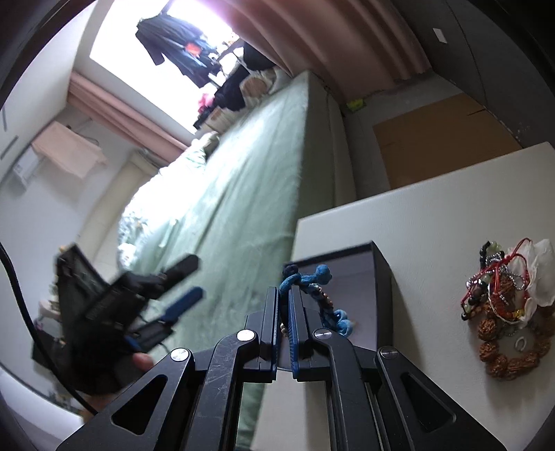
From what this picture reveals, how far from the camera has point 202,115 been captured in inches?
65.23

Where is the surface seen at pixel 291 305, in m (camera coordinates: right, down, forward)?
(0.005, 0.031, 0.097)

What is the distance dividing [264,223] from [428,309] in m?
0.33

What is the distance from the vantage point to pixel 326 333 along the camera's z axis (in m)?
0.07

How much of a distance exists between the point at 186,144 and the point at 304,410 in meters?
2.21

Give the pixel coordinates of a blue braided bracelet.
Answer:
[306,279]

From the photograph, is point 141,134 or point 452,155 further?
point 141,134

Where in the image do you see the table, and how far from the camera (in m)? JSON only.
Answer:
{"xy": [434, 226], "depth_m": 0.191}

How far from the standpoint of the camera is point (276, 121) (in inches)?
30.59

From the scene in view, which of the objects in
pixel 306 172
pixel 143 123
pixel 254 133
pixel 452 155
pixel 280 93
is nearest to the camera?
pixel 306 172

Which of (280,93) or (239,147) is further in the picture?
(280,93)

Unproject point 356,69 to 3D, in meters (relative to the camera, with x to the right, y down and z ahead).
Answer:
(0.496, -1.105, 1.009)

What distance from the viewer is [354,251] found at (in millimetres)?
192

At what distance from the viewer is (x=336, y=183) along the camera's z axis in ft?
2.06

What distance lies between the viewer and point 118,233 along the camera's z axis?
1.04m

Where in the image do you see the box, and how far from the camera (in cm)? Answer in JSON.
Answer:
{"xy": [383, 278], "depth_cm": 17.5}

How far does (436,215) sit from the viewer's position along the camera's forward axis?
0.19 m

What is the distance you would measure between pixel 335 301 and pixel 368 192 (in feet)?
2.49

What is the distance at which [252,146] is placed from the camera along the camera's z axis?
31.72 inches

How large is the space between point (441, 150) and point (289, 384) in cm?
98.3
